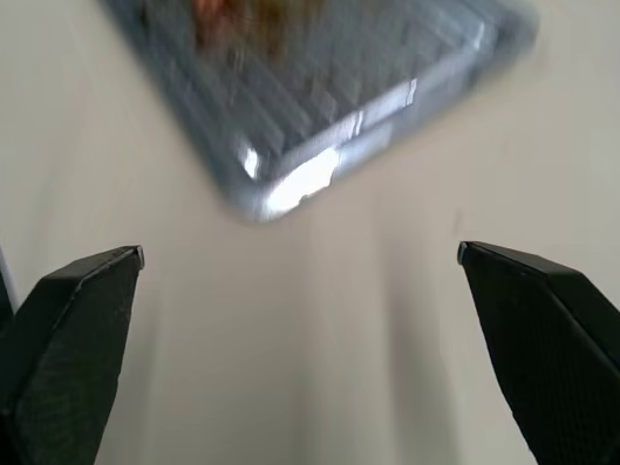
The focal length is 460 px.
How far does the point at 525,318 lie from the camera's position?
0.079m

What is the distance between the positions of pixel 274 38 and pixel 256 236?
10.1 centimetres

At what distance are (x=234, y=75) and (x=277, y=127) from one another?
0.037 meters

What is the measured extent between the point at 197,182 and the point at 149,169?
22mm

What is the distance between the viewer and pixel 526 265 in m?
0.081

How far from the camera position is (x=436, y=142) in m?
0.189

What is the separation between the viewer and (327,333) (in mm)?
156

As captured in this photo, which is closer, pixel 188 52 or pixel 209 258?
pixel 209 258

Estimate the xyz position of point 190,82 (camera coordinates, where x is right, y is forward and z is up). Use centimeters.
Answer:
(-5.4, 20.3, 6.7)

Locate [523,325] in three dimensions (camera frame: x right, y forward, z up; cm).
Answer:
(3.6, 8.0, -1.6)

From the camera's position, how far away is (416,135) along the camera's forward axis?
0.187 m

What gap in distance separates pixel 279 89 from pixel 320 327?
0.104 m

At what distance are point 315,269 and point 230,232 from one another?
35 millimetres

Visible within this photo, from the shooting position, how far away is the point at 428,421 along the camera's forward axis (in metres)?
0.144

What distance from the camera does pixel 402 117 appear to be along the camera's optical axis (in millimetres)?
186

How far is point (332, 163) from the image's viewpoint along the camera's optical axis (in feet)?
0.589

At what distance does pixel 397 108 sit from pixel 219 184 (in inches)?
3.08

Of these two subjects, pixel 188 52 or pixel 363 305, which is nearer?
pixel 363 305

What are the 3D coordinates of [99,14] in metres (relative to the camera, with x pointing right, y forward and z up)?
(-0.108, 0.227, 0.112)

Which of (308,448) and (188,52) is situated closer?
(308,448)

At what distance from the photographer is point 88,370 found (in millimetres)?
70
